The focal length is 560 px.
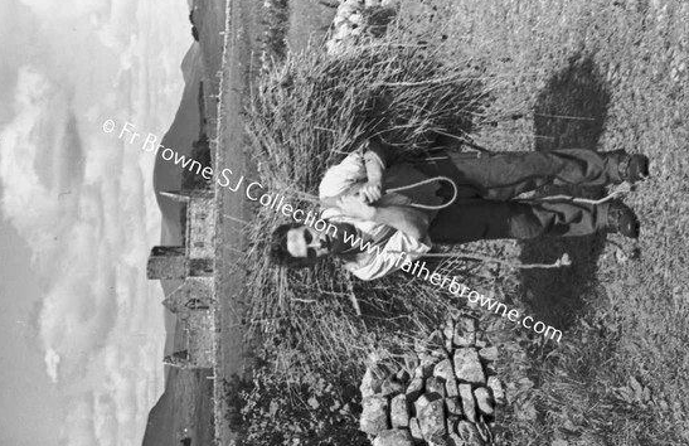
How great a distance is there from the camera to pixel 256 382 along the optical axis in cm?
538

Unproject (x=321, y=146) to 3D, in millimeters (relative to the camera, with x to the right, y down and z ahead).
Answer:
(-194, -648, 4765)

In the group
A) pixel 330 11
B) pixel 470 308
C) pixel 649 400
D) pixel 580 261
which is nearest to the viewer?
pixel 649 400

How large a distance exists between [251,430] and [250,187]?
229cm

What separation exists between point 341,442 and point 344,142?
2614 mm

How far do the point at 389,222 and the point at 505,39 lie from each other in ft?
9.57

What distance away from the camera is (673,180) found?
11.1 feet

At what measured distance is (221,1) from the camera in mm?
8722

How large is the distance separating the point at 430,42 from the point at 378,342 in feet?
9.49

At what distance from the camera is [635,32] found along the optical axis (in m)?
3.74

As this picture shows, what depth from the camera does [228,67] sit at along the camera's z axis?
21.6 feet

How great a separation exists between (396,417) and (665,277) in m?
2.38

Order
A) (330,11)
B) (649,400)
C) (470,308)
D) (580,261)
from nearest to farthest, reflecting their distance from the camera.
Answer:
(649,400) → (580,261) → (470,308) → (330,11)

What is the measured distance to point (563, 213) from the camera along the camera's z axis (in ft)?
11.5

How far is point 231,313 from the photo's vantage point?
570 centimetres

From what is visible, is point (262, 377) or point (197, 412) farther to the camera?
point (197, 412)

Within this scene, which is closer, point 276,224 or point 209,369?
point 276,224

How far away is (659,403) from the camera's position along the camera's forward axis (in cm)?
338

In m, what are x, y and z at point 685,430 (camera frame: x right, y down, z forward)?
(1.93, 1.17, 3.20)

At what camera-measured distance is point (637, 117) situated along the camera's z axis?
12.1 ft

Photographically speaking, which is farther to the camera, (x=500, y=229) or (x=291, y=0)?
(x=291, y=0)

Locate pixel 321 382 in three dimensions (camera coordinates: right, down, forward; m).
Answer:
(-0.21, 1.45, 5.06)

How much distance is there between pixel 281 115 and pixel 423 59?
149 cm
